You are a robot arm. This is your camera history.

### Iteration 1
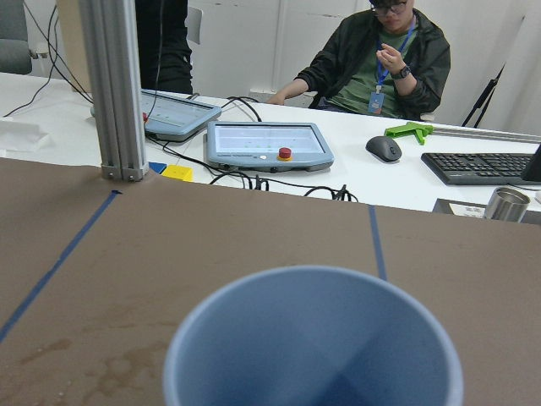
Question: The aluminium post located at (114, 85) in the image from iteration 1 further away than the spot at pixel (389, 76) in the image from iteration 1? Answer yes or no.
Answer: no


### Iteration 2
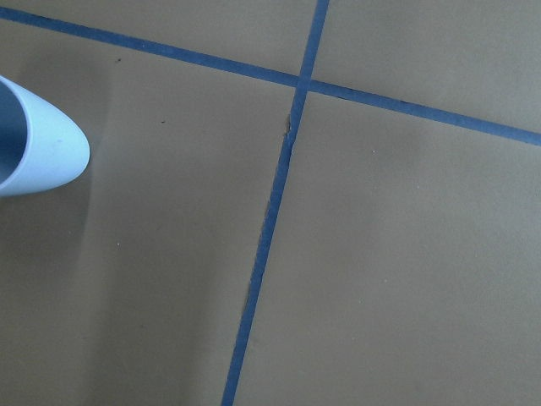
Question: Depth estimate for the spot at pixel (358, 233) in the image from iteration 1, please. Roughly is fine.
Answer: 57 centimetres

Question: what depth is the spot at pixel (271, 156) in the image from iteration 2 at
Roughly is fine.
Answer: 34 centimetres

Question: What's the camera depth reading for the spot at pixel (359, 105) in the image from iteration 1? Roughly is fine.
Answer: 167 centimetres

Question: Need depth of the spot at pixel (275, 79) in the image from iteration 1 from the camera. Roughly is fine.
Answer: 244 centimetres

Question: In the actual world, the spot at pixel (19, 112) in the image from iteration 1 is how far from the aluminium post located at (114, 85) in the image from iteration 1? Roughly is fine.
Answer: 70 centimetres

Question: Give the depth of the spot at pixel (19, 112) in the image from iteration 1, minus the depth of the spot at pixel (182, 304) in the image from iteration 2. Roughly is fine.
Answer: 71 centimetres

